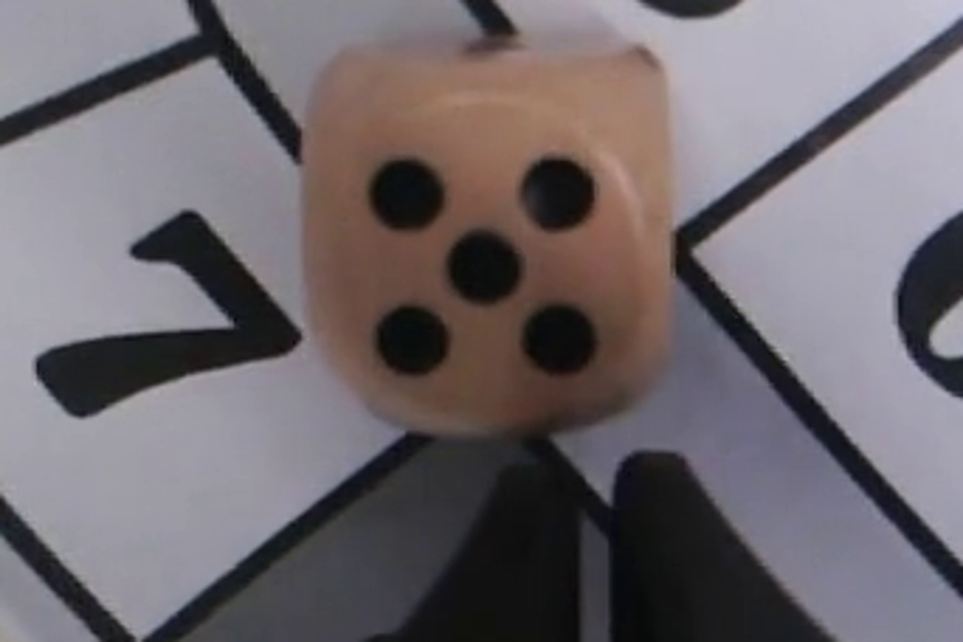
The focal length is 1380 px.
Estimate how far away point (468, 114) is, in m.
0.10
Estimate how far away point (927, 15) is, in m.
0.13
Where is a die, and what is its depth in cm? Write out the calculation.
Position in the image: (488, 181)
Endpoints: (302, 237), (671, 237)
Apparent size = 671 − 302 = 369 px
Real size ≈ 2.8 cm
Depth = focal length × real size / apparent size = 1380 × 2.8 / 369 = 10.5 cm
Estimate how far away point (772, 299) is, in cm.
13.5
